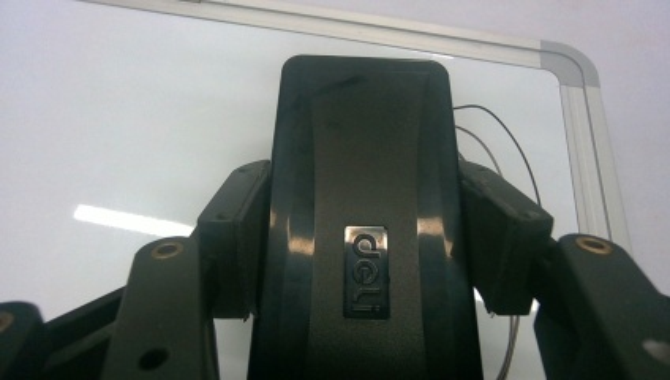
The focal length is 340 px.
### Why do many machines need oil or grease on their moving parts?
It reduces friction and wear so that the parts move smoothly.

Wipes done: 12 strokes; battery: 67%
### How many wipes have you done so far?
12 strokes

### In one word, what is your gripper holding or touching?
Eraser

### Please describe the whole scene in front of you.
Two black gripper fingers are closed on either side of a black object with a raised brand label. Behind it is a glossy white board with a metal-coloured frame and a rounded grey corner. Thin dark wires curve to the right of the object, and the surface around the board is pale.

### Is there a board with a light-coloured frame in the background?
Yes, a white board with a light-coloured frame is behind the gripper.

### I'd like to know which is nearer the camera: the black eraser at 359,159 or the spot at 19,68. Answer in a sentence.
Comparing how far the black eraser at 359,159 and the spot at 19,68 are from the camera, the nearer is the black eraser at 359,159.

